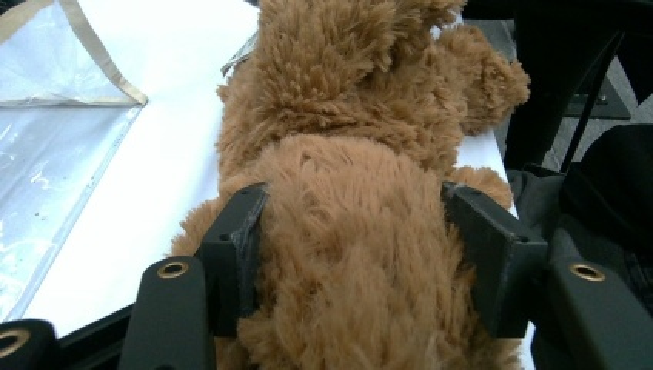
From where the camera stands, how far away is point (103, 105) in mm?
293

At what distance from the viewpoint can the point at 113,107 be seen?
29.2cm

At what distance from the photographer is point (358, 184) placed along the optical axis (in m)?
0.101

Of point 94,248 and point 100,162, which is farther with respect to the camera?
point 100,162

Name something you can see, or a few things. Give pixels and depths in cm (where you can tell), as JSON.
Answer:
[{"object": "bear", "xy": [347, 93], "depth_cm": 15.7}, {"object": "clear bag", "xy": [46, 116]}]

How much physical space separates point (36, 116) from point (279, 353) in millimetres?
336

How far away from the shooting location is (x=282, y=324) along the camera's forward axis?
0.078 meters

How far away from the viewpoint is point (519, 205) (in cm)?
33.9

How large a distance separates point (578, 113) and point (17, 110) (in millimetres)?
1378

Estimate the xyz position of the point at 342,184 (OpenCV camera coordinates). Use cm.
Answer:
(0.5, 0.0, 10.1)

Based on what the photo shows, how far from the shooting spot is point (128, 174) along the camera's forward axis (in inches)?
9.74

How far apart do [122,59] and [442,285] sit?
0.377 metres

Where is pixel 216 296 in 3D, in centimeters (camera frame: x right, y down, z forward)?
(-2.5, 2.5, 7.4)

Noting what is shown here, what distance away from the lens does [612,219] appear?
248 millimetres

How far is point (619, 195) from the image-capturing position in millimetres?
252

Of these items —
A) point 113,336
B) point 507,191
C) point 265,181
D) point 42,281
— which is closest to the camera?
point 113,336

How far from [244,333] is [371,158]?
6.9cm

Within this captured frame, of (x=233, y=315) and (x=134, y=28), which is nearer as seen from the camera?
(x=233, y=315)
